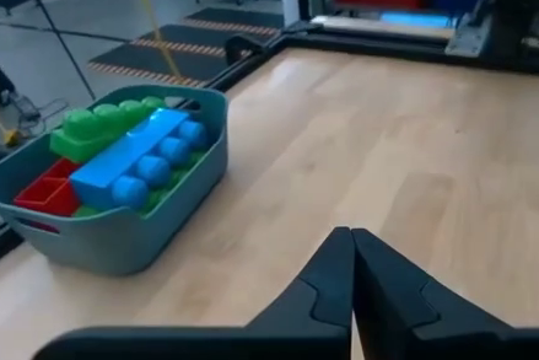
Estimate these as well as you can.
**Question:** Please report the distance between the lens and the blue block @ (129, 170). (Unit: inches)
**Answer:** It's 13.5 in away.

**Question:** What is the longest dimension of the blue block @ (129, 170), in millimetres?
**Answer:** Maybe 126 mm.

